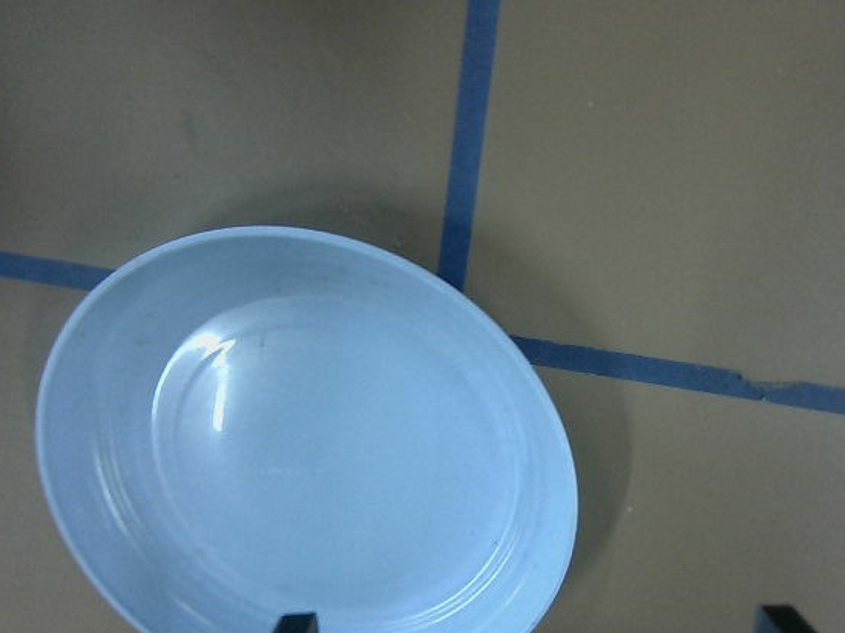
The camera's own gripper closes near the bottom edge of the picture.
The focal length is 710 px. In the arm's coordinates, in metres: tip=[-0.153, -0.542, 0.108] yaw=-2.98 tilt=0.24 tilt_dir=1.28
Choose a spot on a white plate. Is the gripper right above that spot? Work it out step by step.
White plate: pixel (287, 425)
Spot straight below the gripper: (541, 455)
Error right in the image ~ -0.096 m
Error up in the image ~ 0.001 m
Image right, in the arm's axes = (cos(yaw), sin(yaw)) = (cos(-2.98), sin(-2.98)) = (-0.987, -0.161)
Image up, in the arm's axes = (-sin(yaw), cos(yaw)) = (0.161, -0.987)
Move = error right * image right + error up * image up = -0.096 * (-0.987, -0.161) + 0.001 * (0.161, -0.987) = (0.095, 0.014) m
Goal = tip + move = (-0.153, -0.542) + (0.095, 0.014) = (-0.058, -0.528) m
Length of the move = sqrt(0.095**2 + 0.014**2) = 0.096 m
Lined up (within 0.02 m)? 0.096 >= 0.02, so no
